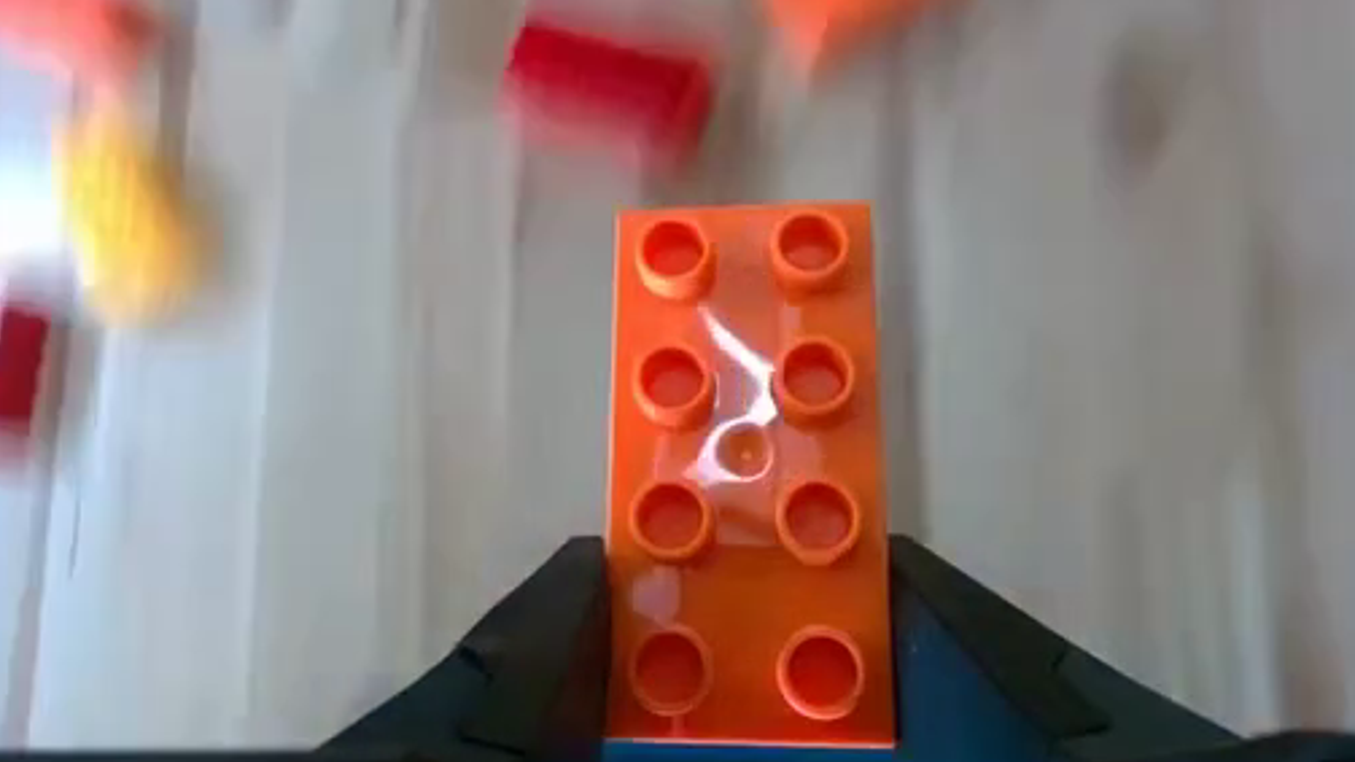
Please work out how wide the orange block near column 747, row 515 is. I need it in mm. 30 mm, roughly.
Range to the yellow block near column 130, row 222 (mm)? Somewhere near 303 mm.
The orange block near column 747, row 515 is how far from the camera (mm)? It's 96 mm away.
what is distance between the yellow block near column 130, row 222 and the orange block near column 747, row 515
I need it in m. Around 0.296 m, point to point.
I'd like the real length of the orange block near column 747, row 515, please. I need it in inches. It comes to about 2.4 in.
